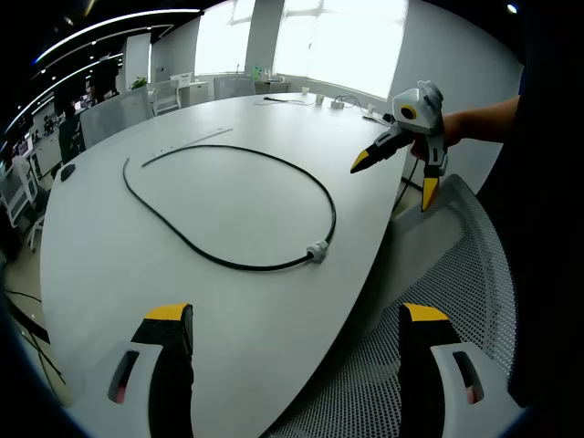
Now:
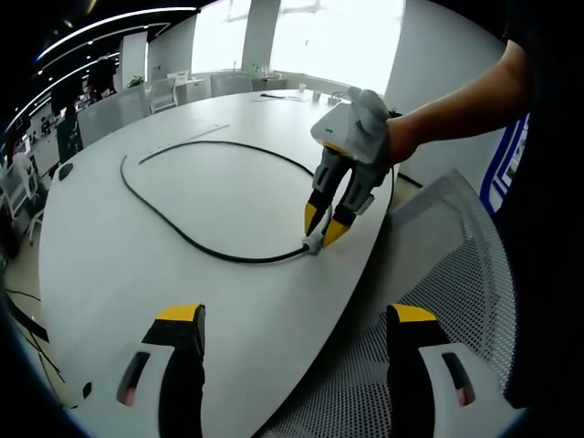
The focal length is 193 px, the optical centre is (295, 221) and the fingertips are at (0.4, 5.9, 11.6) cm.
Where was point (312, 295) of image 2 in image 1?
[315, 302]
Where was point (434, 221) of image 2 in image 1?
[438, 227]
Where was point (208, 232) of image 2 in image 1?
[210, 239]
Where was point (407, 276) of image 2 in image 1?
[409, 284]
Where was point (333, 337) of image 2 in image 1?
[336, 343]
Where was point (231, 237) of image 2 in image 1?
[233, 245]
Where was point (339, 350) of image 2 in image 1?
[341, 356]
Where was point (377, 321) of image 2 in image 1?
[378, 326]
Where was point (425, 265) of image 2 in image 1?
[427, 272]
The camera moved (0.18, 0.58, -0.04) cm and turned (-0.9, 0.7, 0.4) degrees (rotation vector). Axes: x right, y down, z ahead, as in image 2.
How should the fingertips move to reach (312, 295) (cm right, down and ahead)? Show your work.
Match in image 1: (315, 302)
Lens distortion: small
With the camera's turn undone = (315, 302) rotated by (0.9, -0.7, -0.4) degrees = (313, 298)
Shift in y = 298 - 295 = 3 px, too small to triangulate
Estimated depth: about 22.6 cm
Right of the camera: about 2.0 cm
Down from the camera: about 9.1 cm
Offset = (right, down, depth) - fingertips = (2.0, 9.1, 22.6) - (0.4, 5.9, 11.6) = (1.6, 3.2, 11.0) cm
Between the fingers? no
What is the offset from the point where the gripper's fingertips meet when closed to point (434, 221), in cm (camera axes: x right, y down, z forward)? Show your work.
Match in image 1: (438, 227)
Lens distortion: too large to triangulate
Estimated depth: about 25.5 cm
Right of the camera: about 22.5 cm
Down from the camera: about 0.0 cm
Offset = (right, down, depth) - fingertips = (22.5, 0.0, 25.5) - (0.4, 5.9, 11.6) = (22.1, -5.9, 13.9) cm
Between the fingers? no
